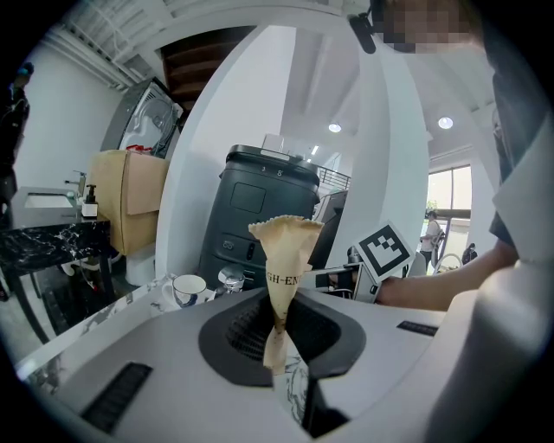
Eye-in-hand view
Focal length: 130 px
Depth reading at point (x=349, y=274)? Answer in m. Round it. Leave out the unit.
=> 0.17
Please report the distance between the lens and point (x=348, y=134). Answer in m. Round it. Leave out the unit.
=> 4.44
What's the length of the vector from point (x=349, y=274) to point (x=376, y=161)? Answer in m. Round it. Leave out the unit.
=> 0.40
